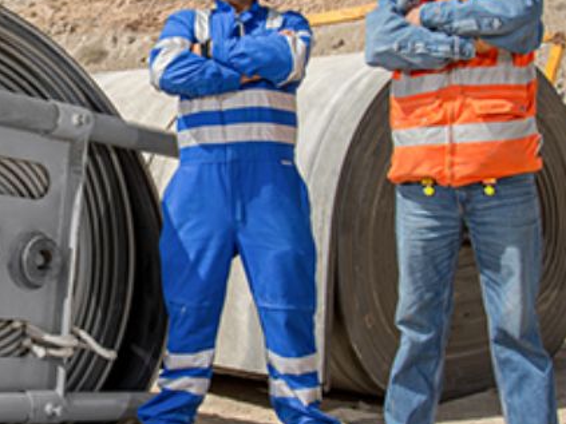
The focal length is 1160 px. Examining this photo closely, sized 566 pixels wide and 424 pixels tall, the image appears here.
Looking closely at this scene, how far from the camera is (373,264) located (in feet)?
18.5

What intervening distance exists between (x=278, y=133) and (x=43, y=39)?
1.02 meters

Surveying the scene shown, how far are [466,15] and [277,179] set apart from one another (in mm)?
987

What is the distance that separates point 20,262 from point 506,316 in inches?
71.1

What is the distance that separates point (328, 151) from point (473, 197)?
1.32m

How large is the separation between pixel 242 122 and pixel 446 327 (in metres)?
1.12

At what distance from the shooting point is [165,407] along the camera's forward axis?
4609mm

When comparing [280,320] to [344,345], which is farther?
[344,345]

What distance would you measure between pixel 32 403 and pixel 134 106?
2.71 m

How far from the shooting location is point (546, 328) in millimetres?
6655

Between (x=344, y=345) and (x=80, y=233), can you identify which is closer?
(x=80, y=233)

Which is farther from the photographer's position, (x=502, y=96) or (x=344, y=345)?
(x=344, y=345)

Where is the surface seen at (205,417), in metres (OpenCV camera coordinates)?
(-0.38, 1.01, 5.66)

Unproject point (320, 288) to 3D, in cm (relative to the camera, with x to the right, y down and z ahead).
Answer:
(17, 36, 544)

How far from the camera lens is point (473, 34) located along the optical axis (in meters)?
4.21

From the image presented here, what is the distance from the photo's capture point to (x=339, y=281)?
216 inches

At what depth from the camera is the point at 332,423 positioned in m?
4.55

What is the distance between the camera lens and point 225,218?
4.59 meters

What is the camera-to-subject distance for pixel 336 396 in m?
6.10

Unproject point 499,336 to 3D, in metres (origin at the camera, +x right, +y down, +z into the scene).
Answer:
(0.79, 0.45, 4.31)

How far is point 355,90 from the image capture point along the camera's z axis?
5753 millimetres
